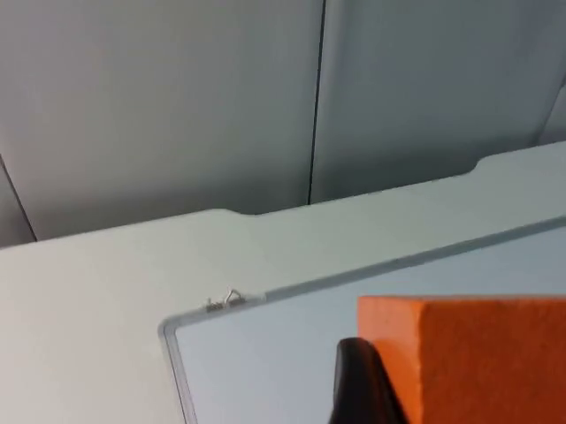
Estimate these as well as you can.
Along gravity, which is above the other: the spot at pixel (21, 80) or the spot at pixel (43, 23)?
the spot at pixel (43, 23)

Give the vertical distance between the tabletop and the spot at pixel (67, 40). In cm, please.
about 24.0 centimetres

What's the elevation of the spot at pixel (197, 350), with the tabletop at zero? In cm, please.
about 0.0 centimetres

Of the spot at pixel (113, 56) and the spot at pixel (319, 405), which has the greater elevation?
the spot at pixel (113, 56)

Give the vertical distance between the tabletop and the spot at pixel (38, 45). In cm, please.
about 23.8 centimetres

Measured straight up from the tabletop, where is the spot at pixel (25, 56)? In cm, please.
about 22.7 centimetres

